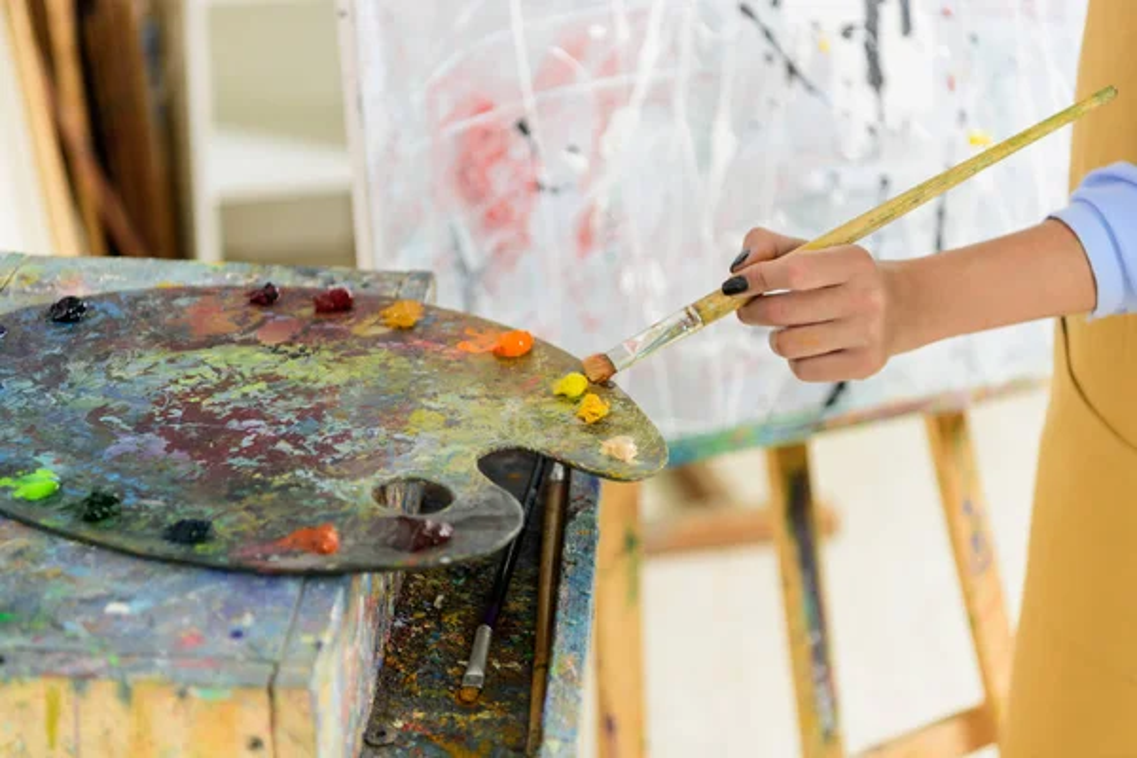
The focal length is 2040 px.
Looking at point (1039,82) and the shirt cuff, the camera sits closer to the shirt cuff.
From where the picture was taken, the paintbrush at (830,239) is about 103 cm away.
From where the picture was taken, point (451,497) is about 95 cm away.
